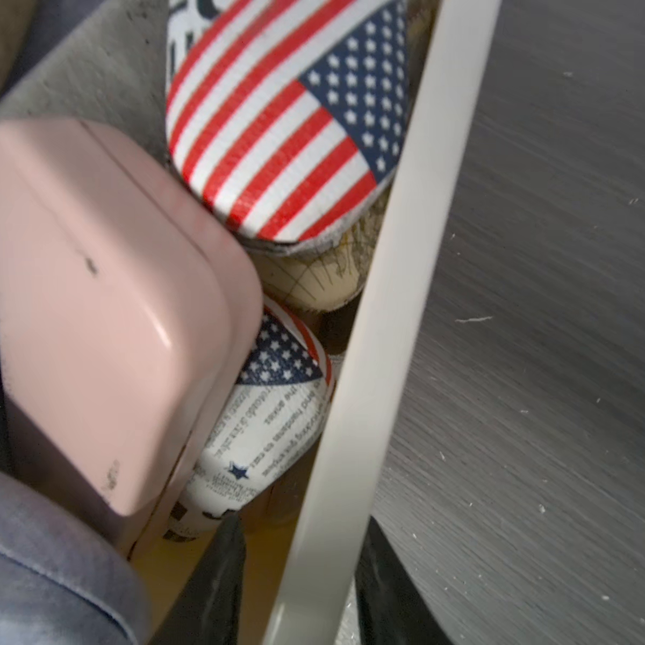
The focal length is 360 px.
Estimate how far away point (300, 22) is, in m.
0.08
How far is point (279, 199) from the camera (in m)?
0.08
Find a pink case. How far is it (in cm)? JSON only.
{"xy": [121, 341], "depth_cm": 7.0}
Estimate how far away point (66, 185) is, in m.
0.07
